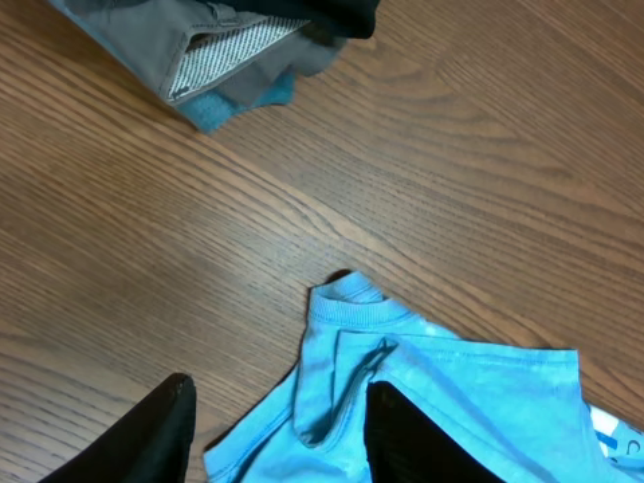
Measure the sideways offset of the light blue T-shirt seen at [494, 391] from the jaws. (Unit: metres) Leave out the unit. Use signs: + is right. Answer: +0.158
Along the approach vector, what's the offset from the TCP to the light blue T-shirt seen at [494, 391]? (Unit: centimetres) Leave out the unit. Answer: 17.1
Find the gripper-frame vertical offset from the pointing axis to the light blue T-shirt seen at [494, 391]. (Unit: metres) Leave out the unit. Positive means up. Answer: -0.169
